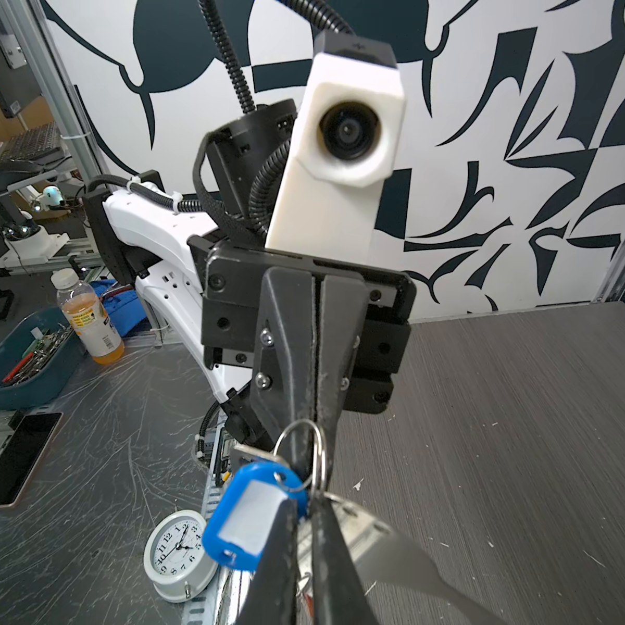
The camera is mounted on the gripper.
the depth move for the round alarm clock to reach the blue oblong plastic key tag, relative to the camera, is closer
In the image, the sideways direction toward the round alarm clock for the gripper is left.
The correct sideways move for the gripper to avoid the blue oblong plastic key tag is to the right.
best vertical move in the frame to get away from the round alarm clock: up
